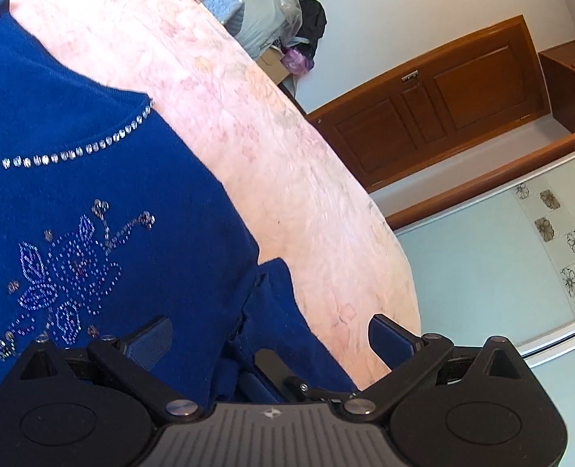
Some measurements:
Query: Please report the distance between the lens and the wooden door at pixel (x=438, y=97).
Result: 1564 mm
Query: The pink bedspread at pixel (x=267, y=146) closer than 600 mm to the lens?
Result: yes
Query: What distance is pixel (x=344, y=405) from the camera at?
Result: 60 mm
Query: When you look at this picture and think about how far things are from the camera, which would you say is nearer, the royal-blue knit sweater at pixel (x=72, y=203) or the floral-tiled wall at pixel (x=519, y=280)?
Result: the royal-blue knit sweater
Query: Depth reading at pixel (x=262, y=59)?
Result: 1403 mm
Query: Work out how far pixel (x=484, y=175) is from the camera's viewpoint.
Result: 1049 mm
